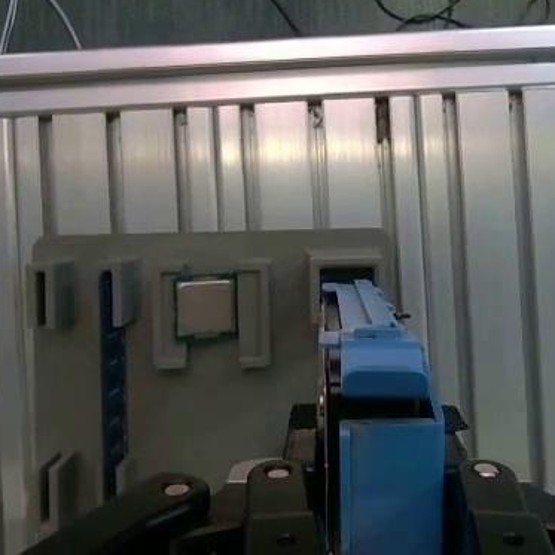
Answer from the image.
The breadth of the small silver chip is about 3.2 centimeters.
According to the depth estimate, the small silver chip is 32.9 centimeters from the camera.
